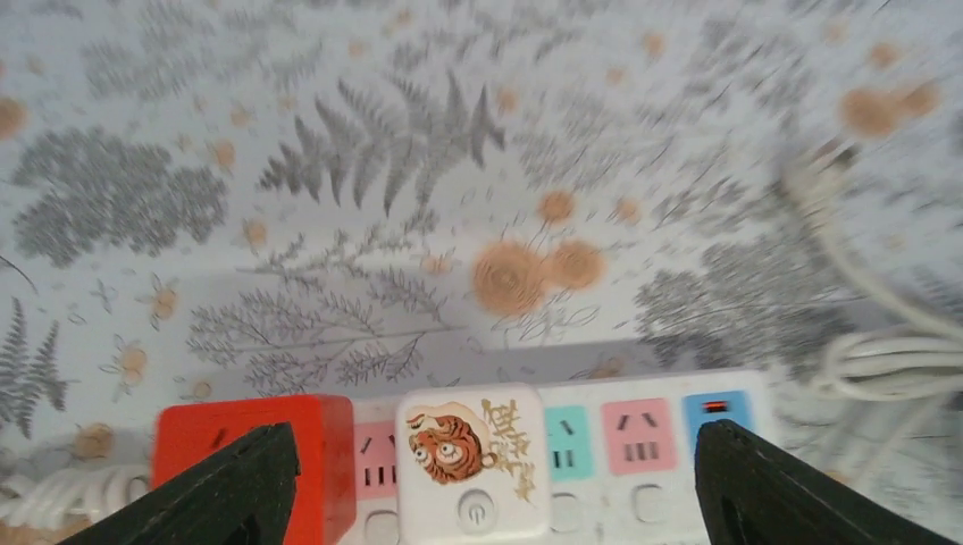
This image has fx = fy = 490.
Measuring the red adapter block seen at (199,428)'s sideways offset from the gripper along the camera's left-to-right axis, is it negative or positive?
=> negative
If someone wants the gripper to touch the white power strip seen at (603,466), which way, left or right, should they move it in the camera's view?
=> right
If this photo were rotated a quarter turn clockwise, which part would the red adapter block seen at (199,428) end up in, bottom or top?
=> top
